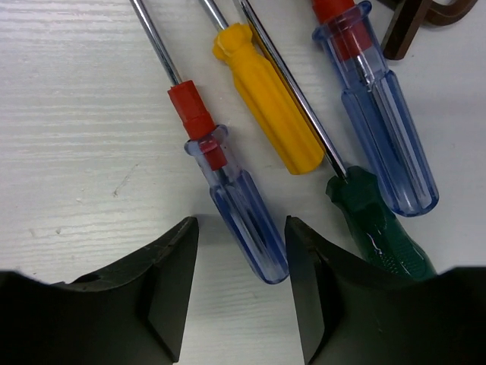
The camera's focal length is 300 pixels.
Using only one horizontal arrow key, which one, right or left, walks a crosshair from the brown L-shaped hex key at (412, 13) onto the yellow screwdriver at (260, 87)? left
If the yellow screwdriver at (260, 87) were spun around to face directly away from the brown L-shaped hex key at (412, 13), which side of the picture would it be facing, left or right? left
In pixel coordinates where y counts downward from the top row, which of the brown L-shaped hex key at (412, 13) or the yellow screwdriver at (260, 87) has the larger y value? the yellow screwdriver
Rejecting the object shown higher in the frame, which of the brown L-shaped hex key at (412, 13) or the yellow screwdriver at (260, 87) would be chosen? the yellow screwdriver
